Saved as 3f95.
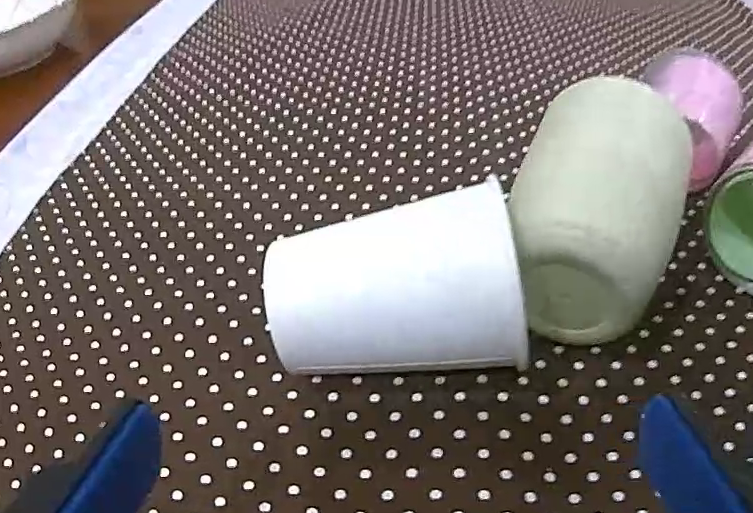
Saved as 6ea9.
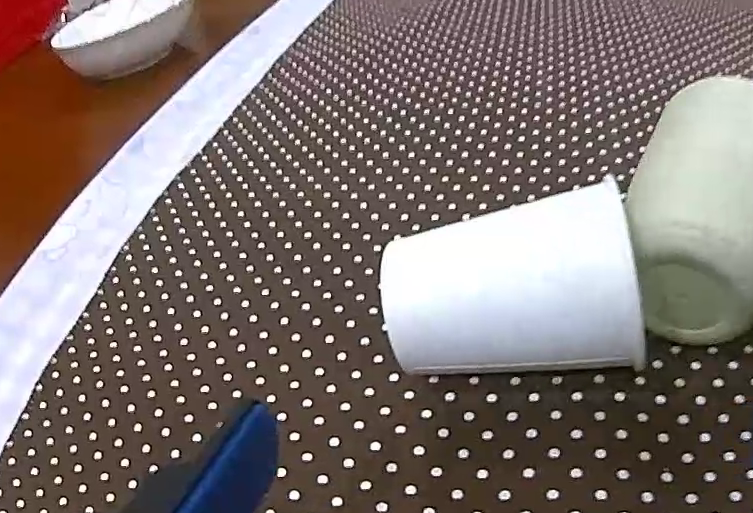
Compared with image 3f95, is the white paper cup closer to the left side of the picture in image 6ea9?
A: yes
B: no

B

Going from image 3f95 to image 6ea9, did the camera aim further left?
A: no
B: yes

B

